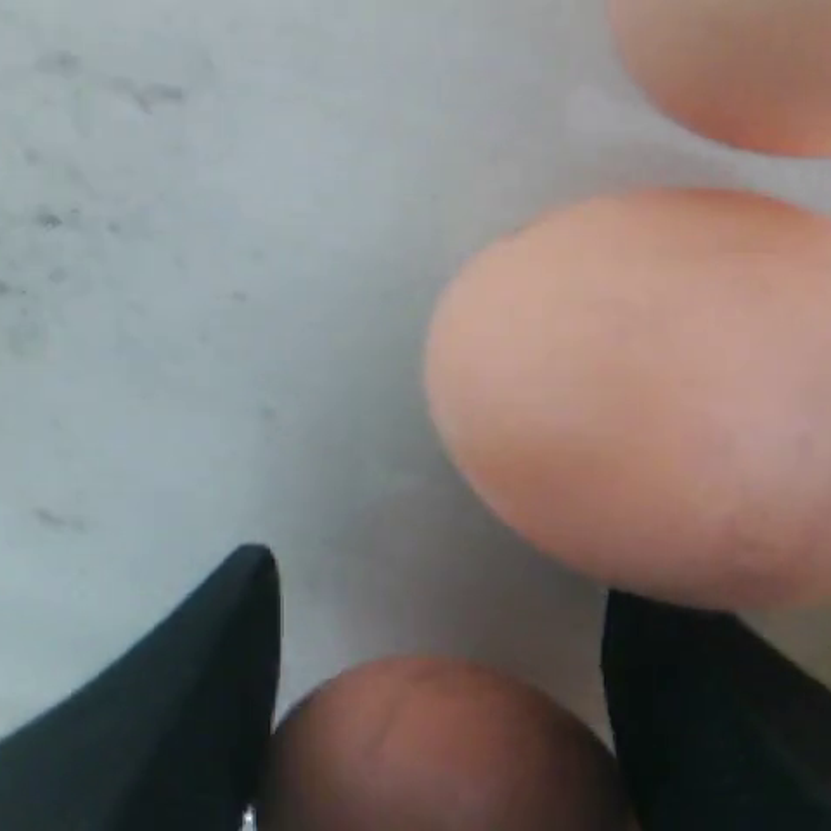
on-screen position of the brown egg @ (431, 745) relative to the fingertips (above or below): Below.
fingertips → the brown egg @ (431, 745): 2.9 cm.
